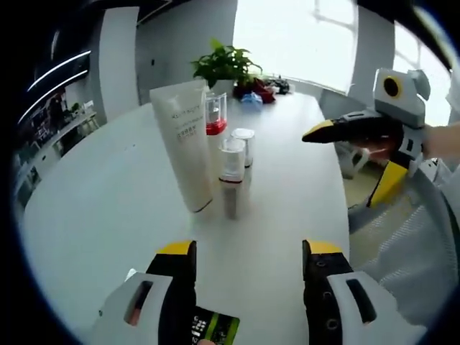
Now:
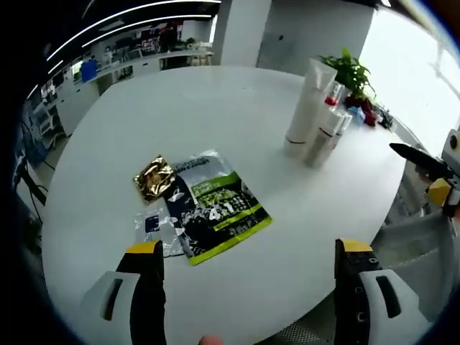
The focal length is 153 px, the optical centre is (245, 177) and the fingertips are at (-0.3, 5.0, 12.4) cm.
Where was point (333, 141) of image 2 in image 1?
[246, 180]
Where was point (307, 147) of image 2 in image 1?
[219, 205]
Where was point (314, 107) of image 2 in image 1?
[198, 159]
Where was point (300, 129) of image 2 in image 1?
[195, 195]
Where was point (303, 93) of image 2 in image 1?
[169, 148]
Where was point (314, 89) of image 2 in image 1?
[180, 136]
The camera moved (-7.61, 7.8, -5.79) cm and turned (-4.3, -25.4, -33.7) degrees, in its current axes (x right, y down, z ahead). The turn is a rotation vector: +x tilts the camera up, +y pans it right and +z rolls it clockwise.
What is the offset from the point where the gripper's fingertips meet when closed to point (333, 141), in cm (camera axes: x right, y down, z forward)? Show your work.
Match in image 1: (246, 180)
Lens distortion: too large to triangulate
Depth ≈ 24.2 cm
Right of the camera ≈ 16.4 cm
Down from the camera ≈ -6.6 cm
Offset = (right, down, depth) − fingertips = (16.4, -6.6, 24.2) − (-0.3, 5.0, 12.4) = (16.7, -11.6, 11.8) cm
Between the fingers? no
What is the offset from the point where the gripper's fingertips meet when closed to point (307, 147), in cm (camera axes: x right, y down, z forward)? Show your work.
Match in image 1: (219, 205)
Lens distortion: small
Without the rotation = (219, 205) rotated by (4.3, 25.4, 33.7) degrees = (276, 194)
Shift in y = 194 − 147 = 47 px
Pixels from centre = 194 − 177 = 17 px
Depth = (focal length × move down − pixels from centre × move ahead) / shift = (153 × 7.8 − 17 × (-5.79)) / 47 = (1193.4 − (-98.43)) / 47 = 1291.83 / 47 = 27.5 cm
Right of the camera ≈ 12.2 cm
Down from the camera ≈ -5.7 cm
Offset = (right, down, depth) − fingertips = (12.2, -5.7, 27.5) − (-0.3, 5.0, 12.4) = (12.5, -10.7, 15.1) cm
Between the fingers? no
